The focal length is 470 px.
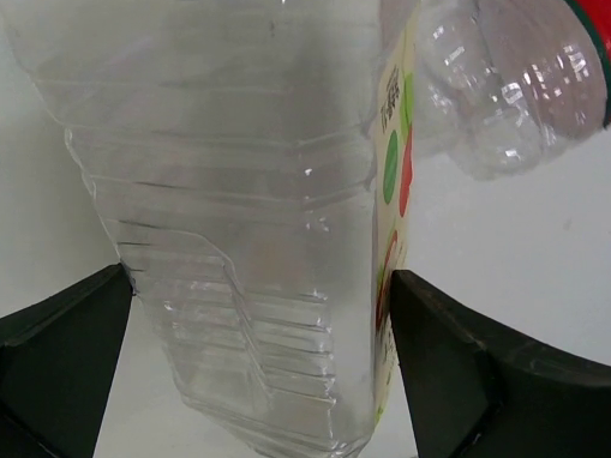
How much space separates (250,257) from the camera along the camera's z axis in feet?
0.41

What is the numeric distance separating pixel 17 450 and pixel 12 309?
0.15 metres

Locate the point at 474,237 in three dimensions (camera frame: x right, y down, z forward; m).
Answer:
(0.088, 0.005, 0.251)

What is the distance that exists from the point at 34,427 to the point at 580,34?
16.4cm

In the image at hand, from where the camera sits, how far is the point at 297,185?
11.2 cm

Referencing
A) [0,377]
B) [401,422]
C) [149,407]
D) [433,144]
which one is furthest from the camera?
[401,422]

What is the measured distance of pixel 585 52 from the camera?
0.13m

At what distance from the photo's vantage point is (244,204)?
11.8 centimetres

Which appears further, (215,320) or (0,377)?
(215,320)

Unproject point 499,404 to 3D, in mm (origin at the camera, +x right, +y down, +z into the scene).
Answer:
(30, 27, 75)

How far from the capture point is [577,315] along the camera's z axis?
317 millimetres

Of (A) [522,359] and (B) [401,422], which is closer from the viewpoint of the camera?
(A) [522,359]

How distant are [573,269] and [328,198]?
231 mm

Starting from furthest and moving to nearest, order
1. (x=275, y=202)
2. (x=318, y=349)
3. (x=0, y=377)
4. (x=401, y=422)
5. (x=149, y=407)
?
(x=401, y=422) → (x=149, y=407) → (x=318, y=349) → (x=275, y=202) → (x=0, y=377)

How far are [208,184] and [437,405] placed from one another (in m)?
0.07

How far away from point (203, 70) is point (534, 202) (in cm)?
19.7

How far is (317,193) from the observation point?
0.373 ft

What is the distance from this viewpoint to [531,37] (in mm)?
138

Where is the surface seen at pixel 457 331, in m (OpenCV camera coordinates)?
(0.030, 0.020, 0.094)

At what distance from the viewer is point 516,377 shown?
7.0 centimetres

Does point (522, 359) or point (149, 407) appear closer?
point (522, 359)

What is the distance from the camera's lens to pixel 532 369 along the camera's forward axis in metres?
0.07

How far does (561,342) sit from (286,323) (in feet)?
0.89
